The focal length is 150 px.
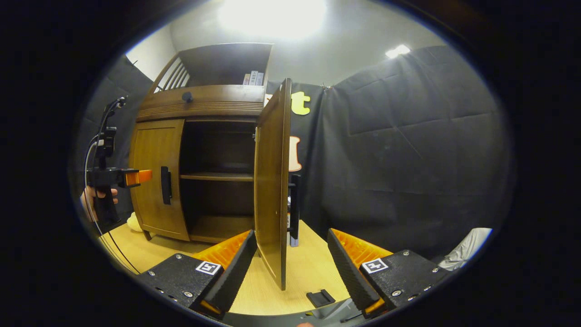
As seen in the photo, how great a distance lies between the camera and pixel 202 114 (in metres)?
0.403

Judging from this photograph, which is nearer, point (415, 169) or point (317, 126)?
point (415, 169)

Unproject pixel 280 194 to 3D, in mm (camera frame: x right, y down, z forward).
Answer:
(-16, 47, 215)

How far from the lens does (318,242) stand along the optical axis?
2.084 ft

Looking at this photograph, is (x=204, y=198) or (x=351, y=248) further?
(x=204, y=198)

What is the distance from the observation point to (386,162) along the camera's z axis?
0.667 m

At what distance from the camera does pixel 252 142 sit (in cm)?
76.5

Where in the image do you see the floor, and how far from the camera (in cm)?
(304, 268), 42.3 cm

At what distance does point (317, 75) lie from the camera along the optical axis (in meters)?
1.319

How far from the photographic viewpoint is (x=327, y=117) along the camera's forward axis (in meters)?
1.148

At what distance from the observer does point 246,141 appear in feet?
2.484

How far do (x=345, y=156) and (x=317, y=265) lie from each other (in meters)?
0.743

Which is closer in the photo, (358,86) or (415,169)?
(415,169)

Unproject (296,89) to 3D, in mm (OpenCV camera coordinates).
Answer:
(54, -869, 1253)

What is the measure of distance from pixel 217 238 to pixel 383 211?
81.9cm

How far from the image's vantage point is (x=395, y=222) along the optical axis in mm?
567

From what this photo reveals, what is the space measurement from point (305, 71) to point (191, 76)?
3.860ft

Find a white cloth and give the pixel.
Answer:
[467,247]

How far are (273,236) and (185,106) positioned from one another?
0.546m
